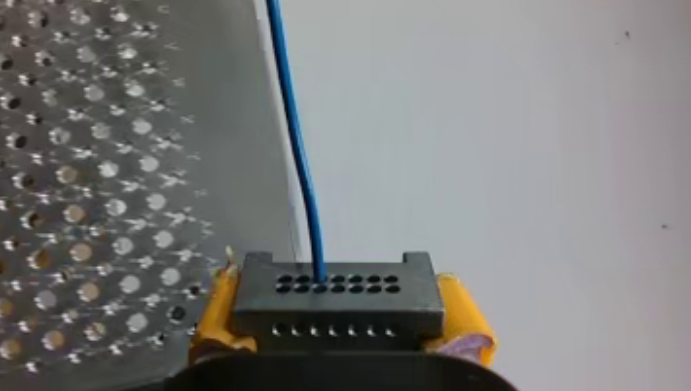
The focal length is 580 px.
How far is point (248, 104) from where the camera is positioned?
0.322m

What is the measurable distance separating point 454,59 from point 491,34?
3.3 centimetres

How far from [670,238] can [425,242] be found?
0.187 metres

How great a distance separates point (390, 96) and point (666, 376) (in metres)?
0.275

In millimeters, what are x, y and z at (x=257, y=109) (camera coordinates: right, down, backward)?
(-48, -47, -323)

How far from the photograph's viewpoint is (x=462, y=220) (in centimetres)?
37.0

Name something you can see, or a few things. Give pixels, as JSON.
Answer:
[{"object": "black connector", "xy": [337, 298]}, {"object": "blue cable", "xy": [296, 141]}]

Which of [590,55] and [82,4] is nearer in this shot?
[82,4]

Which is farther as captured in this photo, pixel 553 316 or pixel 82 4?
pixel 553 316

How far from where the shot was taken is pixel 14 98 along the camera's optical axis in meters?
0.290

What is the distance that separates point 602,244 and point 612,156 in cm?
6.0

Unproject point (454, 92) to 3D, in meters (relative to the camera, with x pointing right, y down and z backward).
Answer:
(0.069, -0.065, -0.373)

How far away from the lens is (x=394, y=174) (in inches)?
14.06

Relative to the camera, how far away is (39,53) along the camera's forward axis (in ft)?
0.967

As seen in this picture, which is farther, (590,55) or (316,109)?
(590,55)

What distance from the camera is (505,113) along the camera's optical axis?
383mm

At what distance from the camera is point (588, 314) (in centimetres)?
39.5

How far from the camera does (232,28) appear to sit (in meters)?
0.323
